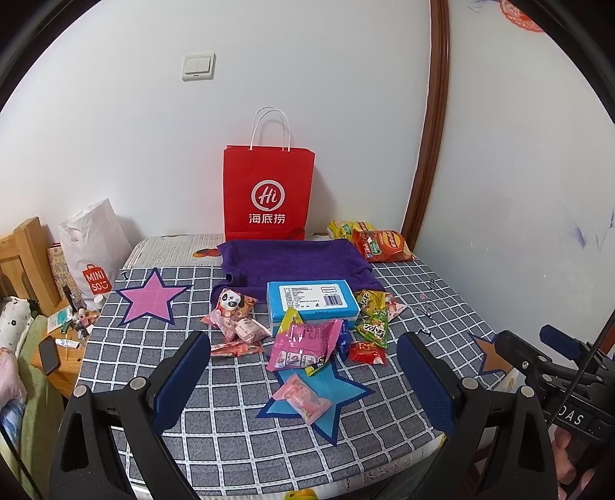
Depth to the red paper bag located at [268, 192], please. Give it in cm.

I'd say 56.9 centimetres.

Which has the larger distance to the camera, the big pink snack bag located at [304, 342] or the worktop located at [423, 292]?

That would be the worktop.

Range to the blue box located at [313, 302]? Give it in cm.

Estimated at 40.5 centimetres.

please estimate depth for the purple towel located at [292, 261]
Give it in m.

0.607 metres, roughly.

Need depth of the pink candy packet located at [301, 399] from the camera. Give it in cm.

About 28.7 centimetres.

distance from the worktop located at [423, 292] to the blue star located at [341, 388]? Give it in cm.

My estimate is 37.5 centimetres.

